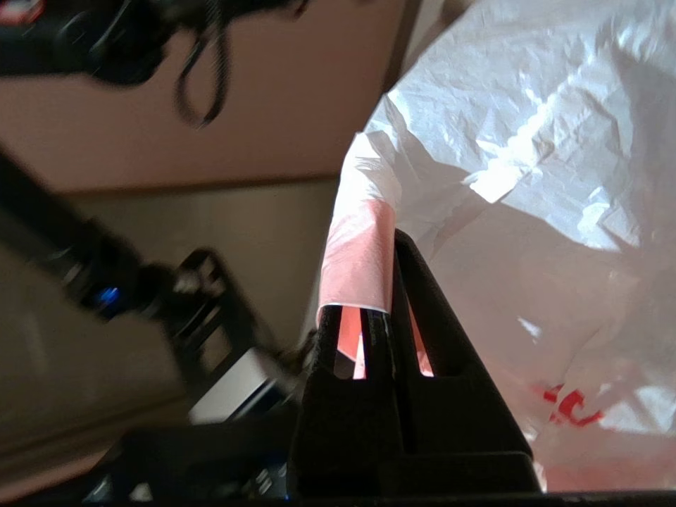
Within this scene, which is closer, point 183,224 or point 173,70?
point 173,70

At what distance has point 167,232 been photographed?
2.895 feet

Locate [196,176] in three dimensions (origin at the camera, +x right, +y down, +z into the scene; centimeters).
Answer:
(-25.6, -13.8, 82.0)

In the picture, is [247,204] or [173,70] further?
[247,204]

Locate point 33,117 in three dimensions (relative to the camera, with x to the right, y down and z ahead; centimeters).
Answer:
(-42.1, -18.8, 62.8)

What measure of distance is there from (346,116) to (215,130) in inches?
11.19

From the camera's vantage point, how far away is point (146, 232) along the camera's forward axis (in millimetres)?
855

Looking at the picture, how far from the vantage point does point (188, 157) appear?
2.583 feet

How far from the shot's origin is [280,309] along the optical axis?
4.018ft

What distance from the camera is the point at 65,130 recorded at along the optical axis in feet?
2.162

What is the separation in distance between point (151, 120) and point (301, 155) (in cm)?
30.2

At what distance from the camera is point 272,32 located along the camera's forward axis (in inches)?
29.75

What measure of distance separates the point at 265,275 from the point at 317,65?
0.511 m

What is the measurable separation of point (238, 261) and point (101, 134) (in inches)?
17.00

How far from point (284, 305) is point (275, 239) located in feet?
0.740

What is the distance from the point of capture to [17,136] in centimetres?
63.0

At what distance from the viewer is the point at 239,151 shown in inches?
33.14

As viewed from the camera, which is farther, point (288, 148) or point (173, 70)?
point (288, 148)

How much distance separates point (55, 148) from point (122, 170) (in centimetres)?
9.8

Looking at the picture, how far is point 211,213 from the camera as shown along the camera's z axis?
3.015ft

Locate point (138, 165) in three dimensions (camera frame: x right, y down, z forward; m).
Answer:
(-0.328, -0.143, 0.748)
